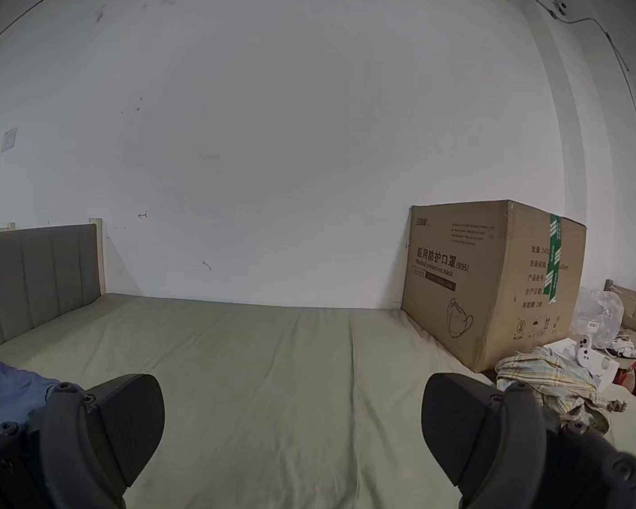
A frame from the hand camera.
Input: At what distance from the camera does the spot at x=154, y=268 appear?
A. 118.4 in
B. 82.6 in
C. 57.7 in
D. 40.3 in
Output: D
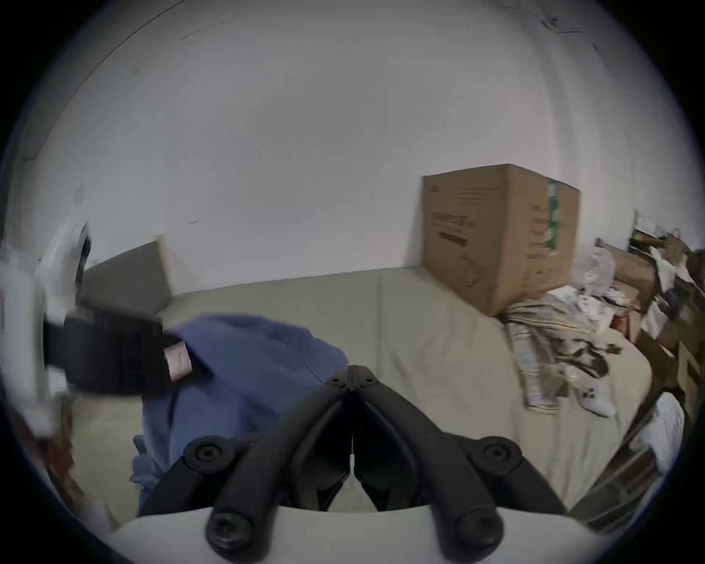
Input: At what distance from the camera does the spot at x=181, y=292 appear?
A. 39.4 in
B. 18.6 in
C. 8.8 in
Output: A
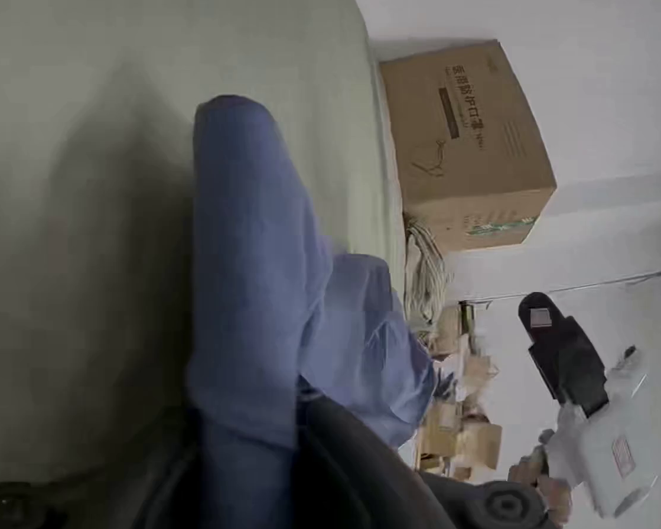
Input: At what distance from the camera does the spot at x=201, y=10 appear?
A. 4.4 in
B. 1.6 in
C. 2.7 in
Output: A
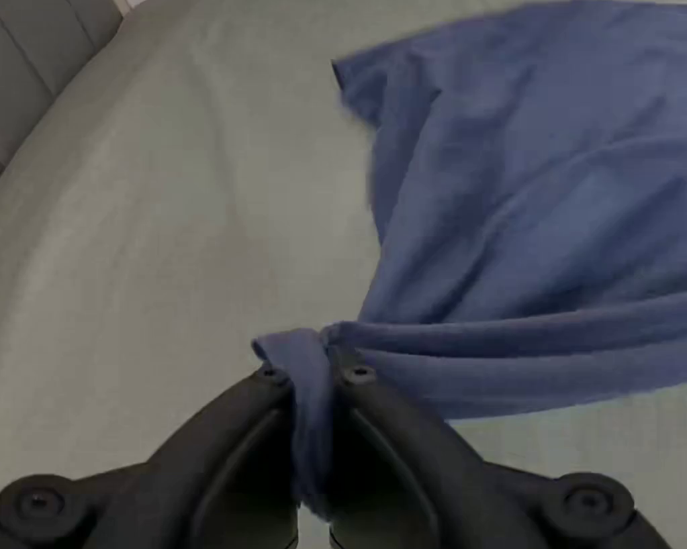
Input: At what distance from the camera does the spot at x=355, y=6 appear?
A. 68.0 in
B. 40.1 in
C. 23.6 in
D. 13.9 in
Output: D
